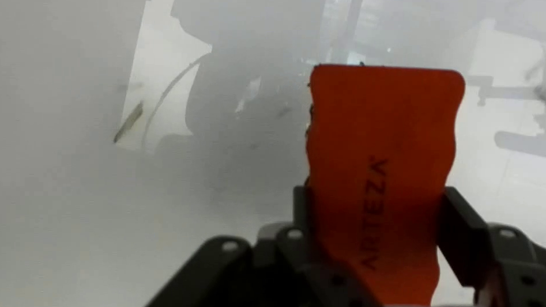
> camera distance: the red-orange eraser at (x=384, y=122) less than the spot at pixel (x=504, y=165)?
Yes
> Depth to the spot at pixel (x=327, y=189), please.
About 15.1 centimetres from the camera.
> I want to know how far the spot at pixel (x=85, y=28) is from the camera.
Close to 27.0 centimetres.
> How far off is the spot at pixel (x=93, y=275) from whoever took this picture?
Its depth is about 28.7 centimetres.
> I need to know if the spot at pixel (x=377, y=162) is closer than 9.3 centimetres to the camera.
No
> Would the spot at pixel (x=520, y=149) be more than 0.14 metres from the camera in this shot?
Yes
